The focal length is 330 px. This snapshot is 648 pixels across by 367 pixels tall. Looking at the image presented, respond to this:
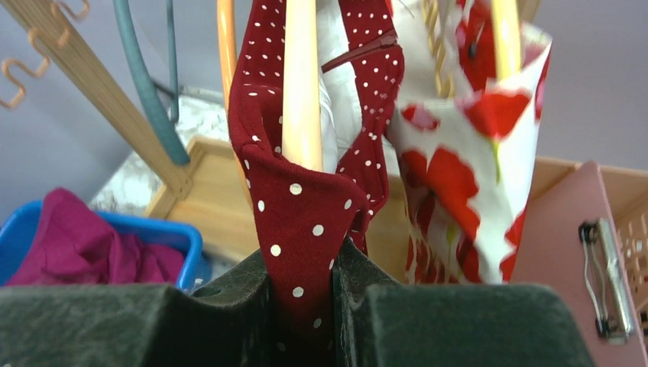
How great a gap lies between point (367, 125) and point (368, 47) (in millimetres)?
35

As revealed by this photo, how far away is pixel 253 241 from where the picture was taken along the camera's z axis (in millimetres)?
640

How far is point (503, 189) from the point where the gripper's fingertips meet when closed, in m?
0.094

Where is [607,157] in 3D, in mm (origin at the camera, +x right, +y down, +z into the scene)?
(486, -49, 563)

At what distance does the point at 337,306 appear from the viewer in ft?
0.283

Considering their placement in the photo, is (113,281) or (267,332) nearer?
(267,332)

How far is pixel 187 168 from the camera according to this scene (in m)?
0.719

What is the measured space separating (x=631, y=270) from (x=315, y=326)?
0.425 metres

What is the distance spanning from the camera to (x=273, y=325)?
0.098m

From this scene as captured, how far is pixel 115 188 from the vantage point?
763 mm

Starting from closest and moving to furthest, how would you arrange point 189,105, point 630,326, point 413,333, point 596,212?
point 413,333
point 630,326
point 596,212
point 189,105

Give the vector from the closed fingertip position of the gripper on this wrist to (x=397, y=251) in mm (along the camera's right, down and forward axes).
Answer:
(133, 98, 439)

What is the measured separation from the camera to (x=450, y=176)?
7.09 inches

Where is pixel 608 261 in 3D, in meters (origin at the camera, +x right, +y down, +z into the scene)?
(0.227, 0.061, 0.263)

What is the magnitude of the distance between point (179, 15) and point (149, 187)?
0.384 m

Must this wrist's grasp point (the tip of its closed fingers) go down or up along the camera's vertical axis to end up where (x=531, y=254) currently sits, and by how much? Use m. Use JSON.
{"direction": "down", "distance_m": 0.058}

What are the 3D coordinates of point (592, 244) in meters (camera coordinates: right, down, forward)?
(0.232, 0.051, 0.284)

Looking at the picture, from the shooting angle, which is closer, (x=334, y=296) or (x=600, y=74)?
(x=334, y=296)

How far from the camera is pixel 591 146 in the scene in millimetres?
557

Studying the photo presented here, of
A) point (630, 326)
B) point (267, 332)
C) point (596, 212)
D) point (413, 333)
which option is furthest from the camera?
point (596, 212)

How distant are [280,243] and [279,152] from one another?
0.029 m

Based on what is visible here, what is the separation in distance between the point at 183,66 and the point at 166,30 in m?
0.097

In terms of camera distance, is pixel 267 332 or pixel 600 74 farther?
pixel 600 74

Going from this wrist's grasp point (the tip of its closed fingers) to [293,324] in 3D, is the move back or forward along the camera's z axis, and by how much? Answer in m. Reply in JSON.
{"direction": "back", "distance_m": 0.053}

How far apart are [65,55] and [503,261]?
55.5 cm

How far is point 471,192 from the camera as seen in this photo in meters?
0.174

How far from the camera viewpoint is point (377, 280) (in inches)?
3.20
